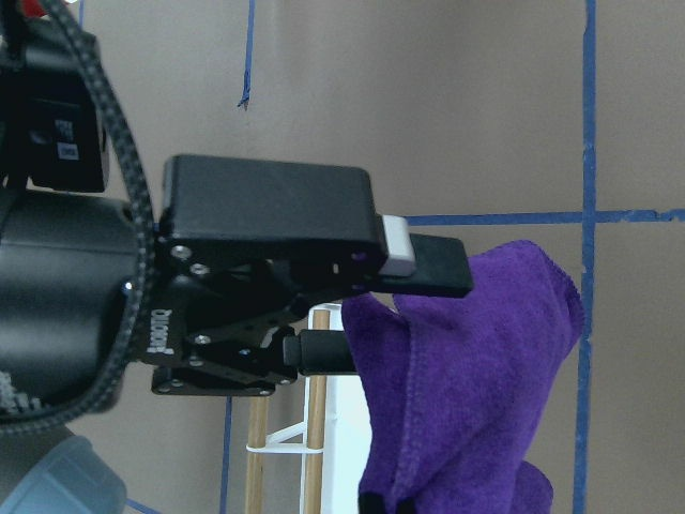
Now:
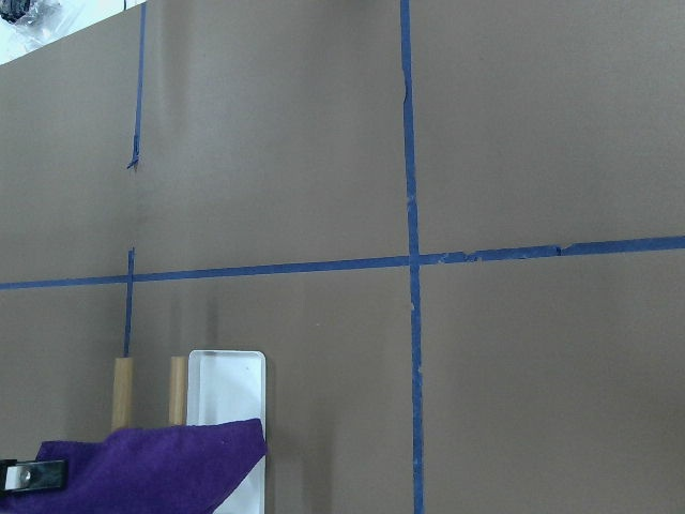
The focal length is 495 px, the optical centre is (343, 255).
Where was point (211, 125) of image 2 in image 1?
[336, 60]
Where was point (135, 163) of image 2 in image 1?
[245, 101]
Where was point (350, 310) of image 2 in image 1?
hidden
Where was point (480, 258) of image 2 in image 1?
[676, 218]
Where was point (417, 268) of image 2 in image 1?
[593, 225]
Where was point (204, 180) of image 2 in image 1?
[328, 121]
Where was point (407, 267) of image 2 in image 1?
[579, 223]
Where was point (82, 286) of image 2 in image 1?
hidden
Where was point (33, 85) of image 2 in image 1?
[128, 15]
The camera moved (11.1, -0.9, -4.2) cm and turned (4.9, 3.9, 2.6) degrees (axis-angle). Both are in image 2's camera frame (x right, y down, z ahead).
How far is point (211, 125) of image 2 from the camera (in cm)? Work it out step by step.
In image 1: (336, 60)
Lens distortion: small
With the camera's turn undone = (336, 60) rotated by (-4.9, -3.9, -2.6) degrees = (295, 108)
Shift in x = 295 - 211 = 84 px
Pixels from centre = 295 - 343 = -48 px
Depth = (focal length * move right - pixels from centre * move ahead) / shift = (495 * 11.1 - (-48) * (-4.2)) / 84 = (5494.5 - 201.6) / 84 = 5292.9 / 84 = 63.0 cm
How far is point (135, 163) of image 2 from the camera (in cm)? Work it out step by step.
In image 1: (245, 101)
Lens distortion: small
With the camera's turn undone = (245, 101) rotated by (-4.9, -3.9, -2.6) degrees = (206, 150)
Shift in x = 206 - 135 = 71 px
Pixels from centre = 206 - 343 = -137 px
Depth = (focal length * move right - pixels from centre * move ahead) / shift = (495 * 11.1 - (-137) * (-4.2)) / 71 = (5494.5 - 575.4) / 71 = 4919.1 / 71 = 69.3 cm
